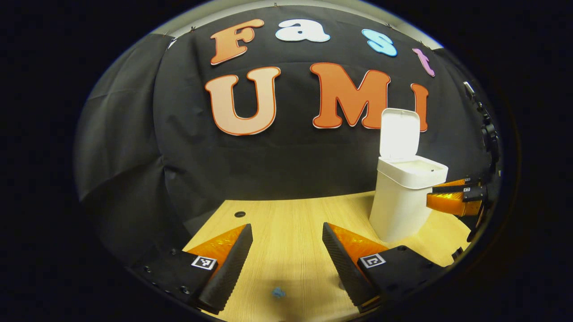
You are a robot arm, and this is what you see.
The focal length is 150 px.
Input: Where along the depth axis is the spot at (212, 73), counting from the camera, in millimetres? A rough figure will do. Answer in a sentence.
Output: The camera's distance to the spot at (212, 73) comes out to 330 mm.
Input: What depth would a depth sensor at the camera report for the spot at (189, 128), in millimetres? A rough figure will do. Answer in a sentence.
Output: The distance from the camera to the spot at (189, 128) is 383 mm.
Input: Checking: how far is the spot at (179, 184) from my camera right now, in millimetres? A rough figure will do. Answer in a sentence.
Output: From the viewpoint of this photo, the spot at (179, 184) is 412 mm away.
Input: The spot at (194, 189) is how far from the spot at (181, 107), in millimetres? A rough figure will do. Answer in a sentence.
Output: The spot at (194, 189) lies at a distance from the spot at (181, 107) of about 345 mm.
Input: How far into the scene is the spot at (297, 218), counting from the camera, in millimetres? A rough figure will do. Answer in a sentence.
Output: The spot at (297, 218) sits 413 mm from the camera.
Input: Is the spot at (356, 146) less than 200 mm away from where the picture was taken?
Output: no
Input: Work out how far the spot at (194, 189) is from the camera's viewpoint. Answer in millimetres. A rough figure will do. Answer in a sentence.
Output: Looking through the camera, the spot at (194, 189) is about 463 mm away.
